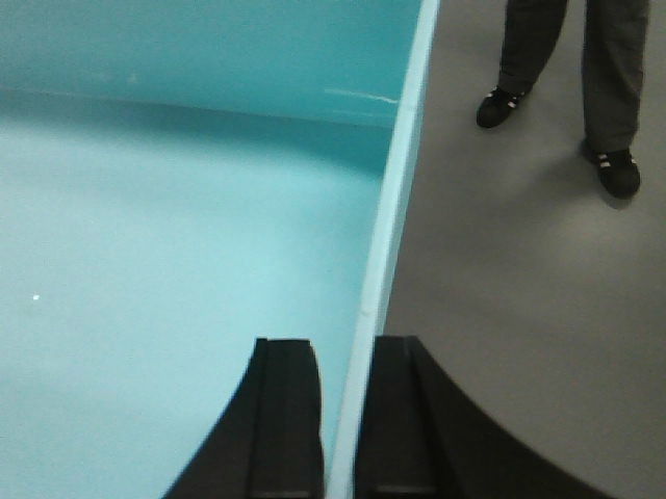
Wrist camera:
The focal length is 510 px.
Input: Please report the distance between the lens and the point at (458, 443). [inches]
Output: About 2.9 inches.
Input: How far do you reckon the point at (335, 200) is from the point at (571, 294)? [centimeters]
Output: About 121.8 centimeters.
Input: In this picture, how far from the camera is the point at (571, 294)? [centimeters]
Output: About 127.0 centimeters.
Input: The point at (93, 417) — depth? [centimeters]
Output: About 20.5 centimeters.
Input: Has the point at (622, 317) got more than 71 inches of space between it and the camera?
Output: No.
